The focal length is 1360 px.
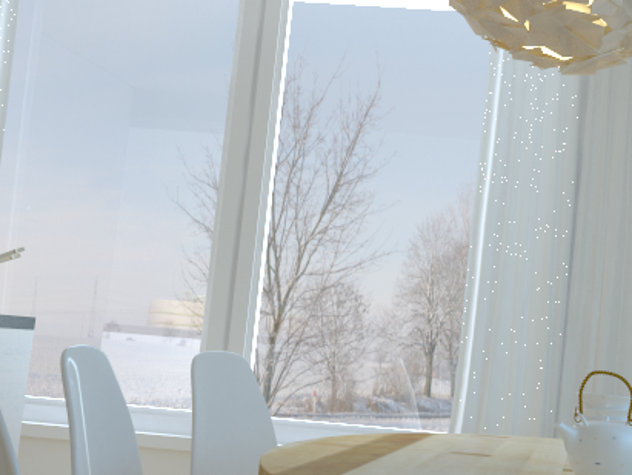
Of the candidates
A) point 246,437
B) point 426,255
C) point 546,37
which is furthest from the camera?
point 426,255

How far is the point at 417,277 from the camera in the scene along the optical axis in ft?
17.7

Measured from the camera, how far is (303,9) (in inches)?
220

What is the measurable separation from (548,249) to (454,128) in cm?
67

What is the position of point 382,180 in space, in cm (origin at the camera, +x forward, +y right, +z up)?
(545, 26, 23)

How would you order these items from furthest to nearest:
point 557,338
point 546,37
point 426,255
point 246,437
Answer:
point 426,255 → point 557,338 → point 246,437 → point 546,37

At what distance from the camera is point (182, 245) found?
560 cm

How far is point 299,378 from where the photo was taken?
215 inches

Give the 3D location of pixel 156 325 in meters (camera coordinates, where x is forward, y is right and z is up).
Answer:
(5.58, -0.63, -0.34)

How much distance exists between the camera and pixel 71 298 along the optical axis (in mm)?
5667

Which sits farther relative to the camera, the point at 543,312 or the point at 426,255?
the point at 426,255

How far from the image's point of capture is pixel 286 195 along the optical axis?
18.1ft

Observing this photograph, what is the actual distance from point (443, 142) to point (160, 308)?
1.31 m

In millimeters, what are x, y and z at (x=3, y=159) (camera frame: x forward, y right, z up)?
(5780, -1267, 328)

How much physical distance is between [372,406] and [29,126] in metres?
1.83

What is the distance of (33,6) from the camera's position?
5821 millimetres

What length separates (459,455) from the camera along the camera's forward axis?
3.01 metres

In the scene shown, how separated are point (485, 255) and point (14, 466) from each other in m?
3.39

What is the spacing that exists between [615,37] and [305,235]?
278 centimetres

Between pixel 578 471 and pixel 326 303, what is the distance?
2.86 meters

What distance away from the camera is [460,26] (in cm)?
545

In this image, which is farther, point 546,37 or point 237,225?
point 237,225
